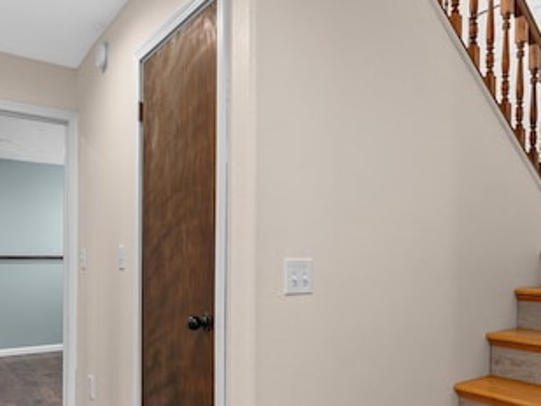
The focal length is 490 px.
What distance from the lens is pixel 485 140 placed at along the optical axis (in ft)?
7.23

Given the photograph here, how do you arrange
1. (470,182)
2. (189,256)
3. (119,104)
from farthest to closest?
(119,104) → (470,182) → (189,256)

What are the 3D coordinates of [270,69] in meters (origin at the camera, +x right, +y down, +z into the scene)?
(0.00, -0.39, 1.51)

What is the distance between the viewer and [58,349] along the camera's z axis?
5.70 m

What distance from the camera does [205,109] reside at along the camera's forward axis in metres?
1.74

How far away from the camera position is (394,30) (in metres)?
1.88

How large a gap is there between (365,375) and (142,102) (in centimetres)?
151

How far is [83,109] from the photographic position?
10.0 feet

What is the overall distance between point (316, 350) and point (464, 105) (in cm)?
126

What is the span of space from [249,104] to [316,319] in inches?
27.7

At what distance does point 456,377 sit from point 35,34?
2739 millimetres

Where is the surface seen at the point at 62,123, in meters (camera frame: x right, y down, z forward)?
(-1.33, -0.49, 3.20)

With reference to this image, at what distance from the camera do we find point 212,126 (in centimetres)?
168

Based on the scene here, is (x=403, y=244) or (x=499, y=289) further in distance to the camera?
(x=499, y=289)

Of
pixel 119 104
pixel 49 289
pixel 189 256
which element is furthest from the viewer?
pixel 49 289

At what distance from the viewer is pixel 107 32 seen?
2701 mm

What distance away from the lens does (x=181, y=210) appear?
1.85 m

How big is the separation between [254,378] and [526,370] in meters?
1.26

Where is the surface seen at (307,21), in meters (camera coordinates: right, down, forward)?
(0.12, -0.56, 1.62)

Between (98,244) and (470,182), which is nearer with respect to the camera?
(470,182)

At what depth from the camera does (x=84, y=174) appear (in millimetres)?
2950

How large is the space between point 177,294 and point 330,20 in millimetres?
1113
